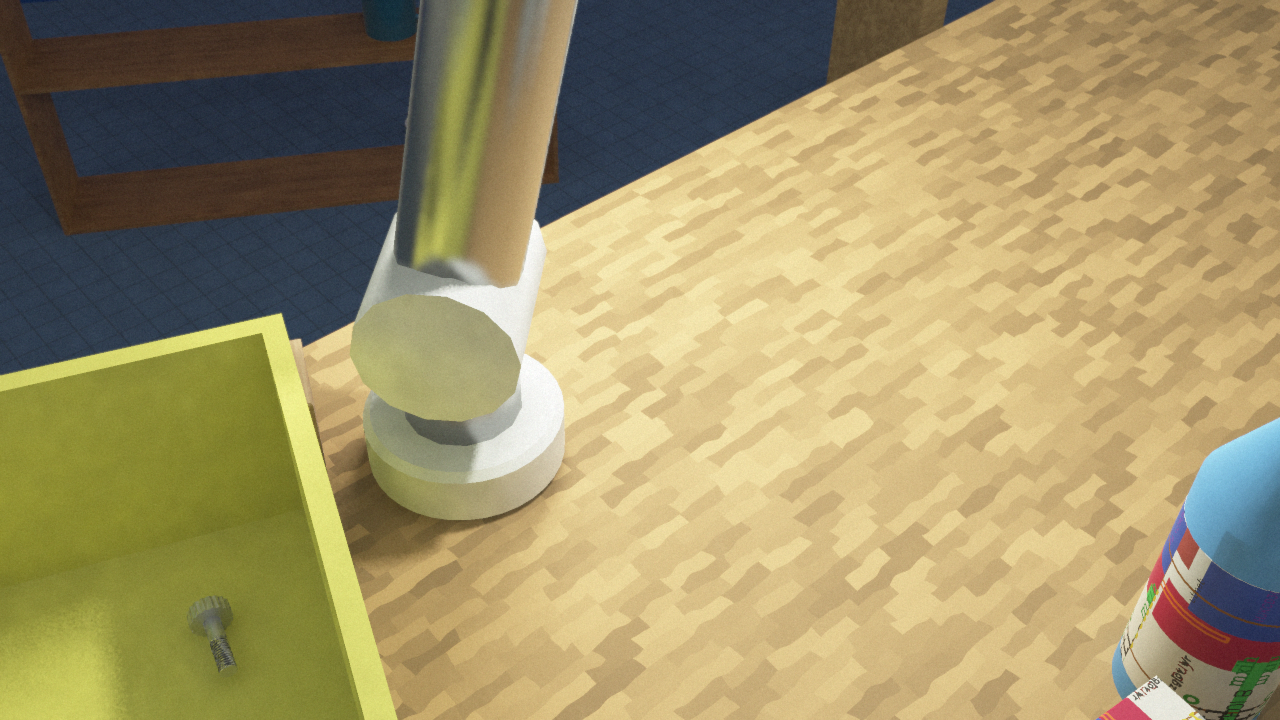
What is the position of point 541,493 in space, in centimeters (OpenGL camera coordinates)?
(-5.0, -6.8, -65.7)

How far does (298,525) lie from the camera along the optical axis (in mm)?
634

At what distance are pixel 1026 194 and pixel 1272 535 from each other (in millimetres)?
425

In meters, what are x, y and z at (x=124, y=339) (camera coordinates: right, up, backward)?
(-0.828, 0.033, -2.067)

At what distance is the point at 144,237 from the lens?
89.09 inches

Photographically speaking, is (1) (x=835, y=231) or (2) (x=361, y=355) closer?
(2) (x=361, y=355)

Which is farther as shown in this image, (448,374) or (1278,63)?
(1278,63)

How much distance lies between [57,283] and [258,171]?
422 mm

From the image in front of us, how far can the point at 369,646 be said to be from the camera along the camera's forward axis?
0.445 meters

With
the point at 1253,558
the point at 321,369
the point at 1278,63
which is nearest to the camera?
the point at 1253,558

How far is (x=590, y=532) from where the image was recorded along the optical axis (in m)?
0.639

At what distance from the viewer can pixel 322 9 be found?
288.6 cm

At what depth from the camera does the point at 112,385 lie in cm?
55.1

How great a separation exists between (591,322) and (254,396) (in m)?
0.229

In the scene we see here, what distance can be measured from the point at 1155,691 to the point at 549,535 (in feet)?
0.935

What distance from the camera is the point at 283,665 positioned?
0.575 metres

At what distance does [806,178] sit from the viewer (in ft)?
2.848

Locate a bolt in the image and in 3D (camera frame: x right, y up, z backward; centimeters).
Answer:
(214,626), at (-19.0, -11.9, -57.3)
